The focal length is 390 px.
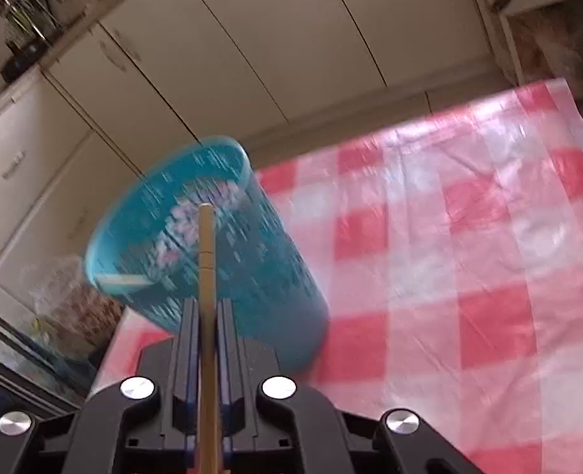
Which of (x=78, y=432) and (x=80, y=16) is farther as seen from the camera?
(x=80, y=16)

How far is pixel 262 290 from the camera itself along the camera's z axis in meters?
0.236

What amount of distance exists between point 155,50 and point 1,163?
2.202ft

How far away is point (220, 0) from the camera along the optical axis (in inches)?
39.37

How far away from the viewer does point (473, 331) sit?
0.247m

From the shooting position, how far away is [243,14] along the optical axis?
3.383 feet

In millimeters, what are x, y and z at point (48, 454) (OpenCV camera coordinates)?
(-46, 45, 59)

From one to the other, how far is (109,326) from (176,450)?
115.1cm

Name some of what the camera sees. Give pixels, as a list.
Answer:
- single pale wooden chopstick (206,254)

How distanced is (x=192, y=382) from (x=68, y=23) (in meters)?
1.984

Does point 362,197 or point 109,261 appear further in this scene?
point 362,197

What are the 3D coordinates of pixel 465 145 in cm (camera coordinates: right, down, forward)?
(17.5, -8.5, 35.3)

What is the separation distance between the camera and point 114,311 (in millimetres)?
1087

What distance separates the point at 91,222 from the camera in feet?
4.536

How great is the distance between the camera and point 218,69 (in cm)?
119.5

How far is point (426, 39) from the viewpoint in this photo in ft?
3.300

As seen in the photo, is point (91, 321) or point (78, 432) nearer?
point (78, 432)

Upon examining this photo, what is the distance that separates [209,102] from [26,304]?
949 millimetres
